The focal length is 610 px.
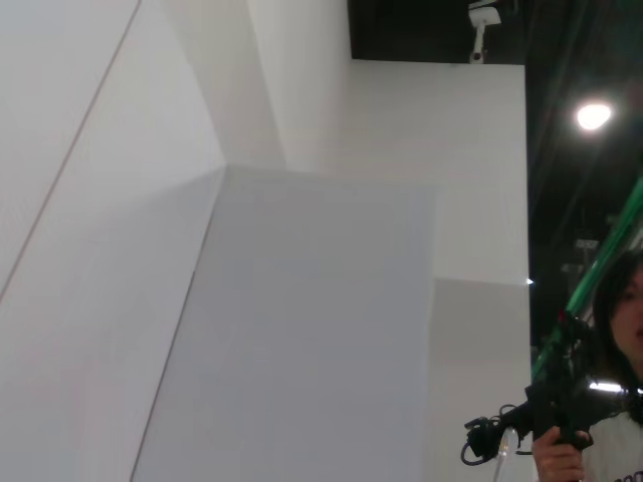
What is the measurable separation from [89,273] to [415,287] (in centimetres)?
50.3

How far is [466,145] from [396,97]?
0.363m

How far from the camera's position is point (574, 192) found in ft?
14.344

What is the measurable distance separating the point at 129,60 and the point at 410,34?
209.4 centimetres

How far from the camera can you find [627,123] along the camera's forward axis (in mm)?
3701

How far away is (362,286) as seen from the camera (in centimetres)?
97.6

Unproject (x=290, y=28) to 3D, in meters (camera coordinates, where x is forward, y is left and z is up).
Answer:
(1.545, 0.060, 0.542)

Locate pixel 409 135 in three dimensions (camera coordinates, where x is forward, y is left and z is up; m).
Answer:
(2.441, -0.377, 0.435)

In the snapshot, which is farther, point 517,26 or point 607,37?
point 607,37

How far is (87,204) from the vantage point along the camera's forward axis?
676mm

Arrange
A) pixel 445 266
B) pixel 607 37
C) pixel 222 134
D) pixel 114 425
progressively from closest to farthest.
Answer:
1. pixel 114 425
2. pixel 222 134
3. pixel 445 266
4. pixel 607 37

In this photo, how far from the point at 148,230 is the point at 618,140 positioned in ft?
12.237

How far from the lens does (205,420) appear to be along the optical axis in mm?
869

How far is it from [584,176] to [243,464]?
3966mm

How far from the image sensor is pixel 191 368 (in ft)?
2.979

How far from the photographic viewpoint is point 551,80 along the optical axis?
3.629 meters

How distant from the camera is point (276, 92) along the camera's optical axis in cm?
144.0

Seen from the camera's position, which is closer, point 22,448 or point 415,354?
point 22,448

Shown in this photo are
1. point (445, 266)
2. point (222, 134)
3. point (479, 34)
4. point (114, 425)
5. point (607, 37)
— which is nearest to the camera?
point (114, 425)

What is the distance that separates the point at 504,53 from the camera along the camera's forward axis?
2.650m

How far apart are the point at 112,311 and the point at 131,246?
87 millimetres

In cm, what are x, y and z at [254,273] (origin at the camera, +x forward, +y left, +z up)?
(98.9, 9.7, -4.8)
